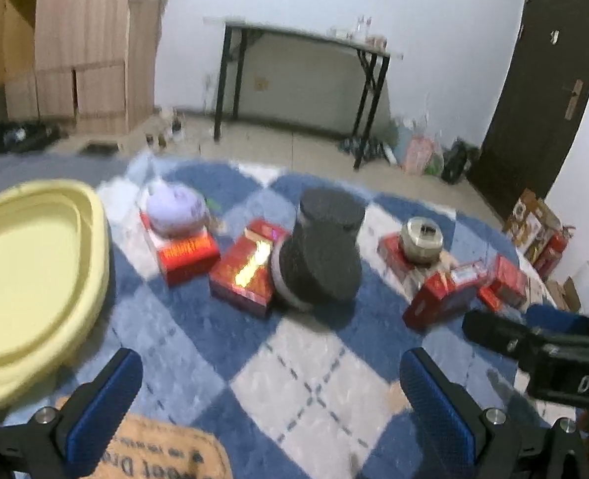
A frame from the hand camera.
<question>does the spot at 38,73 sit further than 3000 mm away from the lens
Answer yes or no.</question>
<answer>No.</answer>
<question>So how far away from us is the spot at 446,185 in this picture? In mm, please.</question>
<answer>1905</answer>
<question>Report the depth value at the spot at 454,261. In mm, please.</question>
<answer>360</answer>
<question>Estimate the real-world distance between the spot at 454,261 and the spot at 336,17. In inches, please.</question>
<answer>72.3</answer>
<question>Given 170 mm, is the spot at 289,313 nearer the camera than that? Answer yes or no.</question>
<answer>No.</answer>
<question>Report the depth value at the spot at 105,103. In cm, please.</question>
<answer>144.7</answer>
